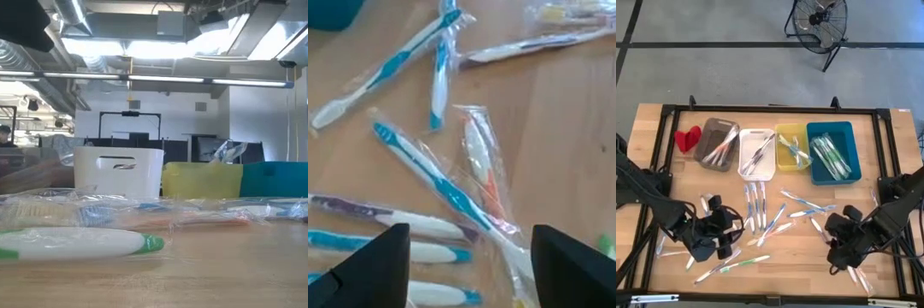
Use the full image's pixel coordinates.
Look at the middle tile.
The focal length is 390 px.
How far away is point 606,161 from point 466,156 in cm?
11.0

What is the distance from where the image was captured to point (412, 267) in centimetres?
24.8

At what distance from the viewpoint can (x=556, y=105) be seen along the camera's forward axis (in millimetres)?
346

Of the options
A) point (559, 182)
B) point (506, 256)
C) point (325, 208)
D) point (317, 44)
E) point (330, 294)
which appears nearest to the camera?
point (330, 294)

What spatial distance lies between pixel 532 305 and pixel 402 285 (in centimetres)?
16.6

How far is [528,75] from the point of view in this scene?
36.8 cm

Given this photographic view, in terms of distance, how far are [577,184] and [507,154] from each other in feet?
0.187

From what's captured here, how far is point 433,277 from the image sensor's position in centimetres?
24.6

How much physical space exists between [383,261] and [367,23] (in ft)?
1.211

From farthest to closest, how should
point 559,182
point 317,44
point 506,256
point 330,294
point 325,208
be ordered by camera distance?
point 317,44, point 559,182, point 325,208, point 506,256, point 330,294

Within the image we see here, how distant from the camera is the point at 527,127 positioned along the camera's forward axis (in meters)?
0.330

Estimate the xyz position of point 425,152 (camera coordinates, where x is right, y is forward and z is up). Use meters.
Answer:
(-0.029, 0.306, 0.001)

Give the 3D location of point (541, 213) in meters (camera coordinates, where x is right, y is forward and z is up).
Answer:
(0.056, 0.282, -0.042)

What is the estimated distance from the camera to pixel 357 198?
0.914 feet

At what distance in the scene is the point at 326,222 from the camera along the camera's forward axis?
264 millimetres

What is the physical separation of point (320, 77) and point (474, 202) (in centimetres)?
18.6

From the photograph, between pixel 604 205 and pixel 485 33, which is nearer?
pixel 604 205

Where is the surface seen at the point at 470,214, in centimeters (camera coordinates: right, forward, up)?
(0.5, 26.3, -4.1)

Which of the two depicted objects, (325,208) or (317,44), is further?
(317,44)

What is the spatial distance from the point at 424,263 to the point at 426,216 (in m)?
0.033

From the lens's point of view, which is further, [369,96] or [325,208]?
[369,96]

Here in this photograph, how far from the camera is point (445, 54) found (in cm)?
36.4

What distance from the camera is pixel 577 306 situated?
0.258 feet
